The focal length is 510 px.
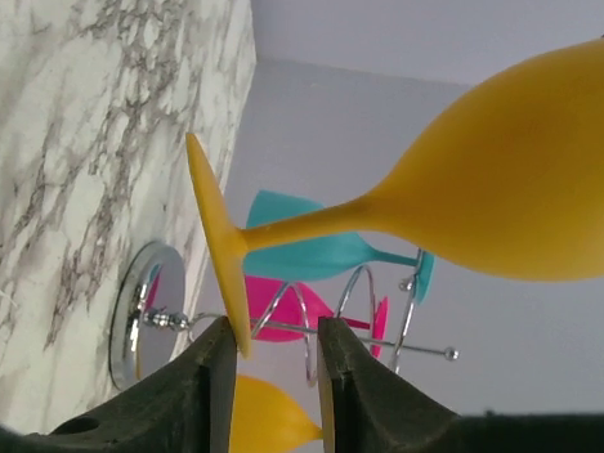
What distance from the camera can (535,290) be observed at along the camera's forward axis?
733 mm

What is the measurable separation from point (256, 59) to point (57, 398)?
69.6 cm

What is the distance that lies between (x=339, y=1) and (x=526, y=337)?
55.6 cm

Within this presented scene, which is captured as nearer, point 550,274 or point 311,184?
point 550,274

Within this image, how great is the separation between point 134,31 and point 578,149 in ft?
1.122

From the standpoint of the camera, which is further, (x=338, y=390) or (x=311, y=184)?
(x=311, y=184)

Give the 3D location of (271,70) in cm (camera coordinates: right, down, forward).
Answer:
(-5.4, -26.9, 89.5)

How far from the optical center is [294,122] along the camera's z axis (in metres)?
0.849

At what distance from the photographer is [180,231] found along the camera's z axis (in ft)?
1.907

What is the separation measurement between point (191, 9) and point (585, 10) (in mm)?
546

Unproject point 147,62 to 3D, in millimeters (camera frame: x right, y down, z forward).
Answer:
(-126, -133, 420)

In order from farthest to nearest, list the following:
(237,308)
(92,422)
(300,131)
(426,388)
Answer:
(300,131)
(426,388)
(237,308)
(92,422)

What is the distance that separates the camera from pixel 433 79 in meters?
0.878

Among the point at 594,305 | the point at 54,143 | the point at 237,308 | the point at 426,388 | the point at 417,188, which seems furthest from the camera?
the point at 594,305

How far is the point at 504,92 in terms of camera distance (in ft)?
0.511

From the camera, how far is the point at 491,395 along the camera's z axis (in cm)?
66.9

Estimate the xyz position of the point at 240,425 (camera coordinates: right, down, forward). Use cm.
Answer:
(-5.8, 18.6, 46.2)

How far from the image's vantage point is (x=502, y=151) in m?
0.149

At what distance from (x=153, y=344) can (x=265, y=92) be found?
52.7 cm

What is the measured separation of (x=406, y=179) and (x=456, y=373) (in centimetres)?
59.0

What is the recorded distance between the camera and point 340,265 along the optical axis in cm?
45.7

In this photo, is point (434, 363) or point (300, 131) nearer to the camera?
point (434, 363)

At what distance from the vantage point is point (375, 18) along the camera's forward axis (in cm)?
78.2
